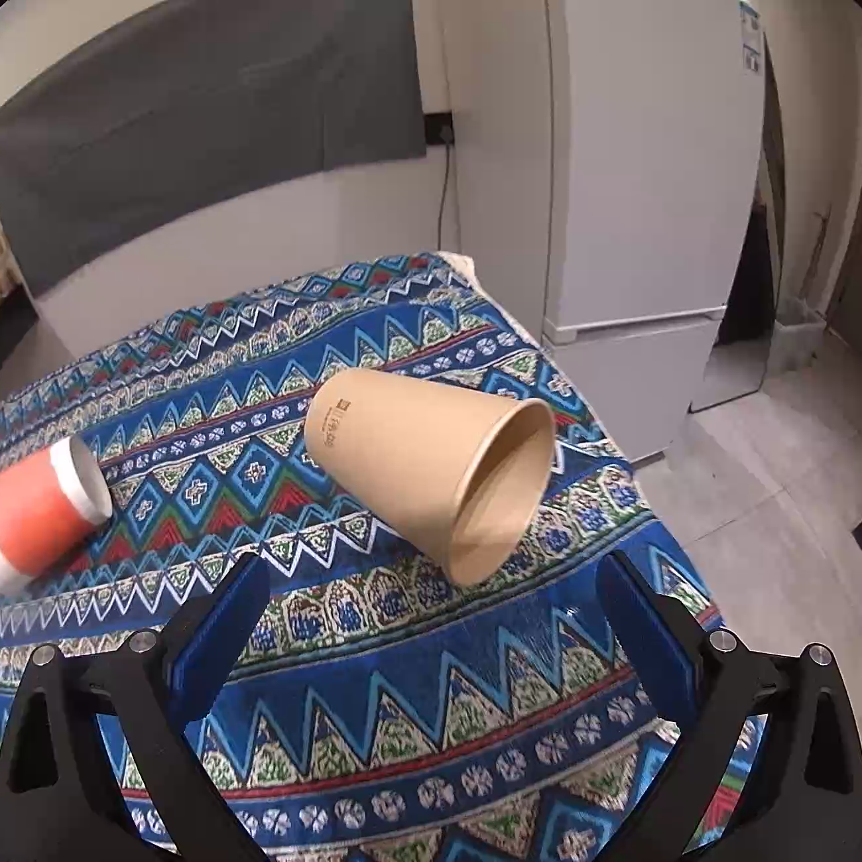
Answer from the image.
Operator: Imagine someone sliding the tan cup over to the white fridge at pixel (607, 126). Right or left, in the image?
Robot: right
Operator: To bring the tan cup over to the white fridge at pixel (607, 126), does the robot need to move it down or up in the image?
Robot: up
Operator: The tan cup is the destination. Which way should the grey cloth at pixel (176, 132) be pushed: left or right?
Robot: right
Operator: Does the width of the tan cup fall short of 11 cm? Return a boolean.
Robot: true
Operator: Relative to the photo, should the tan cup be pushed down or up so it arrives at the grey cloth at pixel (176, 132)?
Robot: up
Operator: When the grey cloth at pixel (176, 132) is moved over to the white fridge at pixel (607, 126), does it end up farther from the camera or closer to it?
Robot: closer
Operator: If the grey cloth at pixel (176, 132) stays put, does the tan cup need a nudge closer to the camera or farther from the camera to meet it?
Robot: farther
